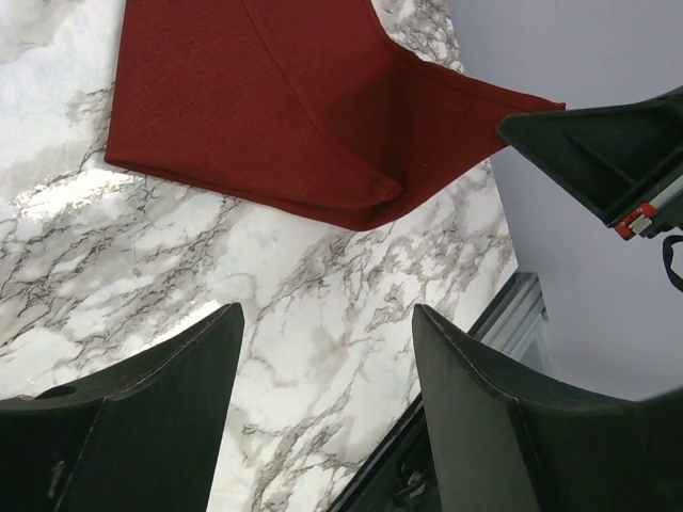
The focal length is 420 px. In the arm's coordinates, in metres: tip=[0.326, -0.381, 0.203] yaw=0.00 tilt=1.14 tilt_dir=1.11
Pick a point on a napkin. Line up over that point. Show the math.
Napkin: at (268, 107)
Where the gripper would land: (149, 304)
Gap right in the picture ≈ 0.083 m
Gap up in the picture ≈ 0.158 m
Picture right, in the arm's axes = (cos(yaw), sin(yaw)) = (cos(0.00), sin(0.00)) = (1.000, 0.000)
Picture up, in the arm's axes = (-sin(yaw), cos(yaw)) = (0.000, 1.000)
Move = gap right × picture right + gap up × picture up = 0.083 × (1.000, 0.000) + 0.158 × (0.000, 1.000) = (0.083, 0.158) m
Target = tip + move = (0.326, -0.381) + (0.083, 0.158) = (0.409, -0.223) m
Distance to move = √(0.083² + 0.158²) = 0.178 m
Lined up to begin with (within 0.02 m)? 0.178 ≥ 0.02, so no
